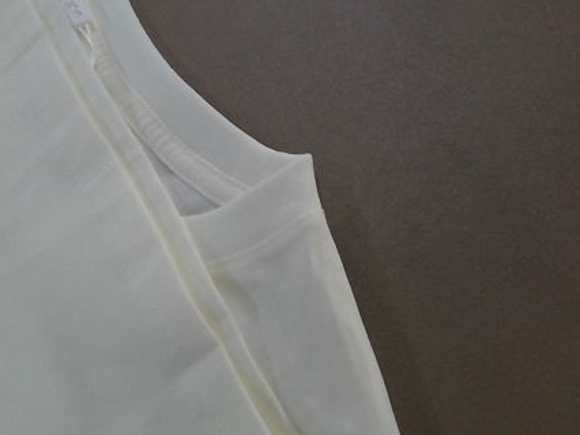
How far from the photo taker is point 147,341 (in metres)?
0.213

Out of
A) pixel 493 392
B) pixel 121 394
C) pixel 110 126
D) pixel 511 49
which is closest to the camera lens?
pixel 493 392

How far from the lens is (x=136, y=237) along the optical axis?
9.05 inches

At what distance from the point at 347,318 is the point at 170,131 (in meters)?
0.104

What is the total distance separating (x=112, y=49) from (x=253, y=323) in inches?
5.51

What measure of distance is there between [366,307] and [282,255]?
3.3cm

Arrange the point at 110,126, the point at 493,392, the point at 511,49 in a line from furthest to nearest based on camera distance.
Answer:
the point at 110,126, the point at 511,49, the point at 493,392

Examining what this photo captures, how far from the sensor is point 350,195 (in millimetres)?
220

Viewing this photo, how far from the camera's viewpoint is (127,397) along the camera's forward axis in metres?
0.207

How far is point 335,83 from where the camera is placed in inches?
9.43

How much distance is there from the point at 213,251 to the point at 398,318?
0.223ft

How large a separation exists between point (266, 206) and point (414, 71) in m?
0.074

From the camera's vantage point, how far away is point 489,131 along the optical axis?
21.8 centimetres

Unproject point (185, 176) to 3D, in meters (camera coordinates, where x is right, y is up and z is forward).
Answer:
(-0.039, 0.015, 0.237)

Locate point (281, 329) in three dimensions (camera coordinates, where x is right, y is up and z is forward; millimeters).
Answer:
(-3, -36, 203)

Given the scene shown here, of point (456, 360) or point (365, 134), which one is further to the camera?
point (365, 134)

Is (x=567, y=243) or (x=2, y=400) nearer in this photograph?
(x=567, y=243)

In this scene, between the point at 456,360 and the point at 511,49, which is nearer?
the point at 456,360

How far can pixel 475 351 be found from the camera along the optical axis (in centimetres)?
19.0

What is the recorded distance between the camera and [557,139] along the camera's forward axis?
21.2cm

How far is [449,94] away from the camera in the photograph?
227mm

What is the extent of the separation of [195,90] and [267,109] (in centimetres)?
3.3

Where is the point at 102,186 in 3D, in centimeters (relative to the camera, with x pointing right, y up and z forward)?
(-7.2, 1.2, 24.3)
